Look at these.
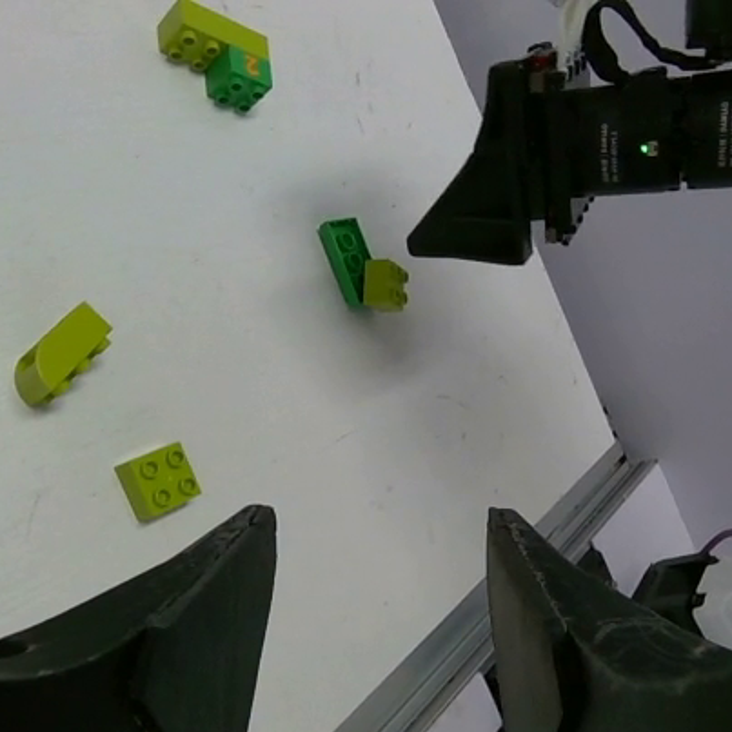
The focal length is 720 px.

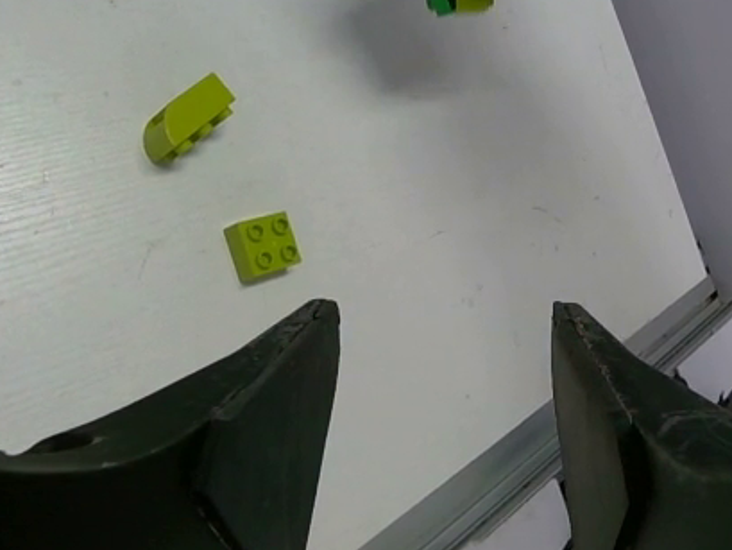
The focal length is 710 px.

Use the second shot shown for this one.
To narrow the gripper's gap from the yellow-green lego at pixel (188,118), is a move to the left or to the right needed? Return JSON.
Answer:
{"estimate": "left"}
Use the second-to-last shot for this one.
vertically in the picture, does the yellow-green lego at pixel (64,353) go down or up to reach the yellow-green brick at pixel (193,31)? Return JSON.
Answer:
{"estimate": "up"}
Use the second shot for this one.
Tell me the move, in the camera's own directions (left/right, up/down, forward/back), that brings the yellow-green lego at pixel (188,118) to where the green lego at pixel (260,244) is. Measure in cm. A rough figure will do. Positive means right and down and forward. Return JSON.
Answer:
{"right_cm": 3, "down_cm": 7, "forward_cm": 3}
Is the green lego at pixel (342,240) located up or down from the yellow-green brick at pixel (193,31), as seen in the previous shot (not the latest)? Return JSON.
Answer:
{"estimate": "down"}
